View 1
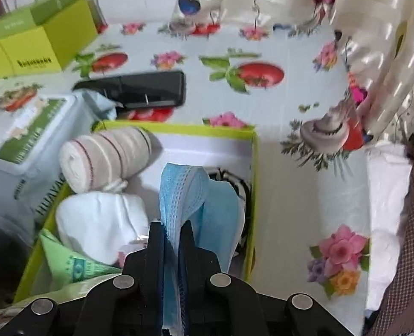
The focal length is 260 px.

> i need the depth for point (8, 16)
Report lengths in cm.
It's 32.2 centimeters away.
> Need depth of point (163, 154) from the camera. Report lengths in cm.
Depth: 25.4 centimeters.
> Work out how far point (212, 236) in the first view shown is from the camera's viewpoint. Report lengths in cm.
Around 11.1 centimeters.
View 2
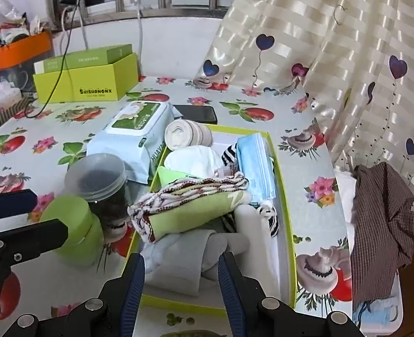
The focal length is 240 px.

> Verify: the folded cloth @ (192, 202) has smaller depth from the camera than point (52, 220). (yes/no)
No
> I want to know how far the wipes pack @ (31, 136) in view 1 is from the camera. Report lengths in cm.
Close to 19.2 centimeters.
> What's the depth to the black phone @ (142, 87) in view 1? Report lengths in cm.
I'd estimate 31.8 centimeters.
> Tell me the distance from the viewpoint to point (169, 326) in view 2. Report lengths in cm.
Around 17.1 centimeters.
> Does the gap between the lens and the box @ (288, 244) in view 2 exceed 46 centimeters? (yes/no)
No
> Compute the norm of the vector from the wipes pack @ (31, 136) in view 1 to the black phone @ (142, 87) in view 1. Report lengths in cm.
Somewhere around 16.4 centimeters.
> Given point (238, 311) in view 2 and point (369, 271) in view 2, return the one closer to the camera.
Point (238, 311) in view 2 is nearer the lens.
